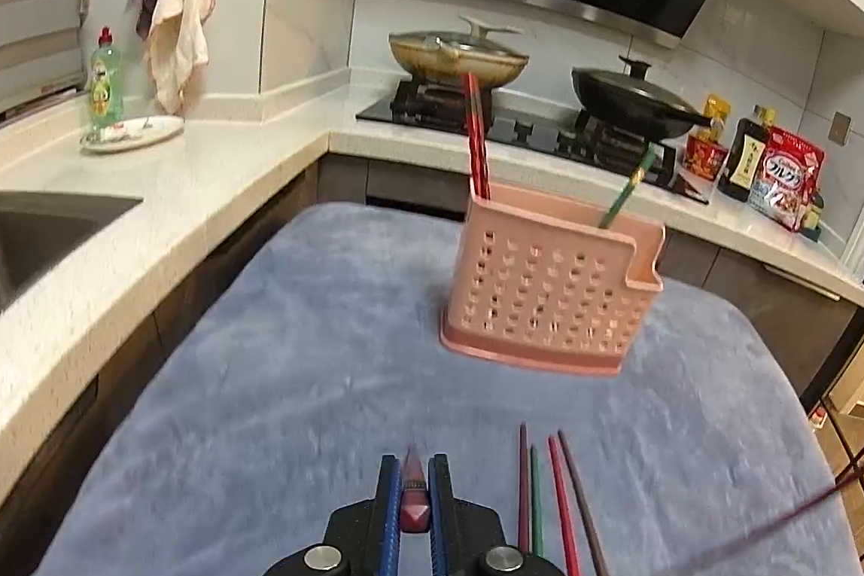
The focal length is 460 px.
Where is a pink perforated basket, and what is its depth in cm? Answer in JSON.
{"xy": [552, 295], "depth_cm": 37.3}
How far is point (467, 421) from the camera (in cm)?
36.0
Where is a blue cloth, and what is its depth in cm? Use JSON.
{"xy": [277, 431], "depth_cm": 32.3}
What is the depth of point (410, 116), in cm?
88.1
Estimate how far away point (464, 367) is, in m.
0.406
